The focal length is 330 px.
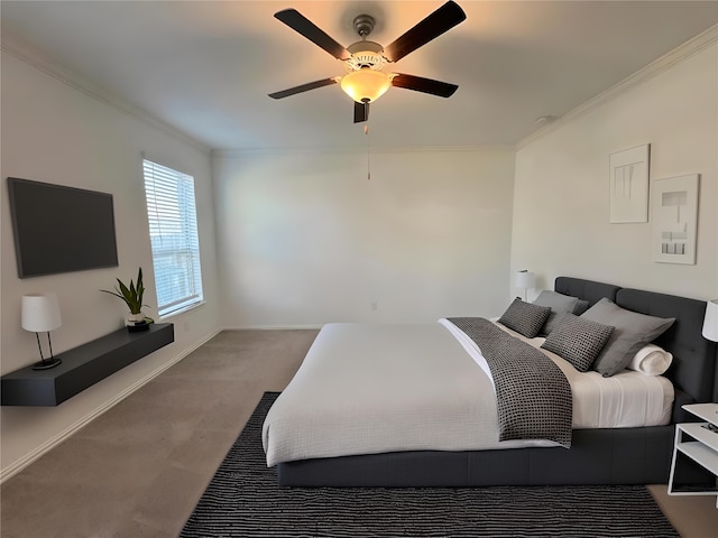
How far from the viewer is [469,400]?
5.97 feet

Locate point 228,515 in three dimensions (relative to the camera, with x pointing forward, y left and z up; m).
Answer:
(1.70, 0.67, -1.27)

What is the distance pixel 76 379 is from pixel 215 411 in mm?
980

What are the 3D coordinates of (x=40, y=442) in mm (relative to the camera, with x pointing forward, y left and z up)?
(2160, 2082, -1134)

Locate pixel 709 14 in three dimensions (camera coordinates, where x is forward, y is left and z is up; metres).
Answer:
(1.80, -1.92, 1.39)

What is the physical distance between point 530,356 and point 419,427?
2.84 ft

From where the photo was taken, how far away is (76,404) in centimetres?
244

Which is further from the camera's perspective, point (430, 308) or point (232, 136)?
point (430, 308)

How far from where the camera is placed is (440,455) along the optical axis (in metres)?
1.82

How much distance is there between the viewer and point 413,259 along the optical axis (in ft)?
15.8

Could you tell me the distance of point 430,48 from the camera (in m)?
2.10

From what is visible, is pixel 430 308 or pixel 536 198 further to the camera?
pixel 430 308

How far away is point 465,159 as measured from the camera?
4633 mm

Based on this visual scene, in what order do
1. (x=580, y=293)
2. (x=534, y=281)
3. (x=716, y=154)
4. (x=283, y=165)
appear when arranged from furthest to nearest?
1. (x=283, y=165)
2. (x=534, y=281)
3. (x=580, y=293)
4. (x=716, y=154)

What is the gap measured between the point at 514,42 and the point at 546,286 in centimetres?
267

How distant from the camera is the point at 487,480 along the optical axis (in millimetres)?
1852

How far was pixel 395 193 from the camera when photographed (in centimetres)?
472

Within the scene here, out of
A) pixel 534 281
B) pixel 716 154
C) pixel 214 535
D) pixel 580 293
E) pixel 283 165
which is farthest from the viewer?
pixel 283 165

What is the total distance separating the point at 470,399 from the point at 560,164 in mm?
2895

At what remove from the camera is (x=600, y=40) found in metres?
2.04

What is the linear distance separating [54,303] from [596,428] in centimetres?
332

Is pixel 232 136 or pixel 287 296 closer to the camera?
pixel 232 136

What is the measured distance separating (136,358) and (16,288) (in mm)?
923
